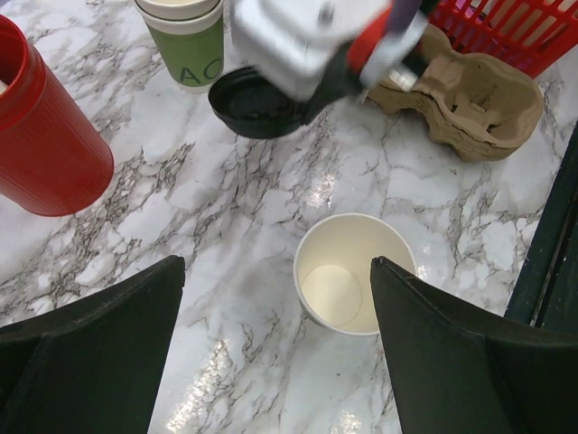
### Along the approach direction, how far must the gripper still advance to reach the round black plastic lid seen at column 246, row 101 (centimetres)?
19.3 cm from the fingertips.

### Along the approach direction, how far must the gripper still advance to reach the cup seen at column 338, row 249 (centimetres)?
10.5 cm from the fingertips.

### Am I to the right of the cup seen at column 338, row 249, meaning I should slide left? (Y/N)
N.

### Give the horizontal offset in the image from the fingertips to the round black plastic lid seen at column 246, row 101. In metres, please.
About 0.033 m to the left, I think.

